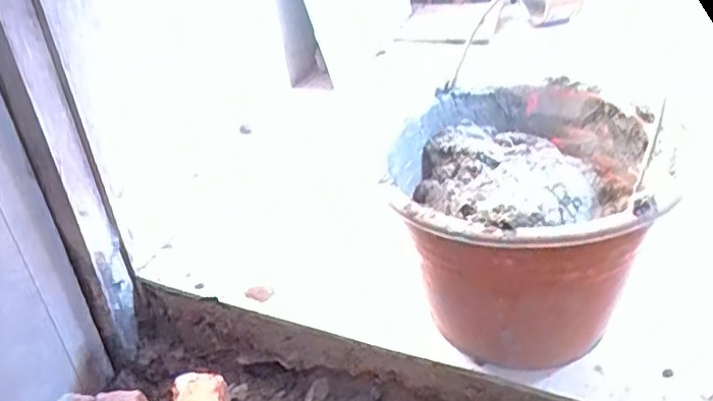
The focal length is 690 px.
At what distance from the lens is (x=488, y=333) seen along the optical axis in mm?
624

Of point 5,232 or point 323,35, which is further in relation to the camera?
point 323,35

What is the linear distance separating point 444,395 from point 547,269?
21.9 cm

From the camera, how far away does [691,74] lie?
1.50 m

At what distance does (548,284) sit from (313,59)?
0.72 meters

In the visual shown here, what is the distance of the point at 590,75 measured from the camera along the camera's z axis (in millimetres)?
1446

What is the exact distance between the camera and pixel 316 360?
759 mm

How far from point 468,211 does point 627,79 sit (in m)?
1.05

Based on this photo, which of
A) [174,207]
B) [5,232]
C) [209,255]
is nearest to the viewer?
[5,232]

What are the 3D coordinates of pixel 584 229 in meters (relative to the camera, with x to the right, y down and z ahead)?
(0.170, 0.022, 0.514)

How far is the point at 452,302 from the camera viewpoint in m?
0.63

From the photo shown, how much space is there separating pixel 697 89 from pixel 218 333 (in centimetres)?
123.5

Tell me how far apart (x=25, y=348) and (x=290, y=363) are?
282mm

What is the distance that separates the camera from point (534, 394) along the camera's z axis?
64.6 centimetres

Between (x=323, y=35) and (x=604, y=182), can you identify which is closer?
(x=604, y=182)

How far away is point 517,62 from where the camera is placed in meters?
1.35

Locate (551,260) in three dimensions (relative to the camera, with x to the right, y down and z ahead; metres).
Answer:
(0.156, 0.048, 0.549)

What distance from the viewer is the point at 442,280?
0.62m

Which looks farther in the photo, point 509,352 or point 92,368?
point 92,368

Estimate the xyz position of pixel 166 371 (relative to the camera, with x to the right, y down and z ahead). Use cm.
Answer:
(-23.4, 21.2, 84.9)

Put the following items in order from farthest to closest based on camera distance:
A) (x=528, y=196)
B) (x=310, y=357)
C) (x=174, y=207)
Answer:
(x=174, y=207) → (x=310, y=357) → (x=528, y=196)

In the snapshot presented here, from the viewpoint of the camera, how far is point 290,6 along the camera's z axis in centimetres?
108.3

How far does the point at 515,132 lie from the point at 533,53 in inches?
27.54
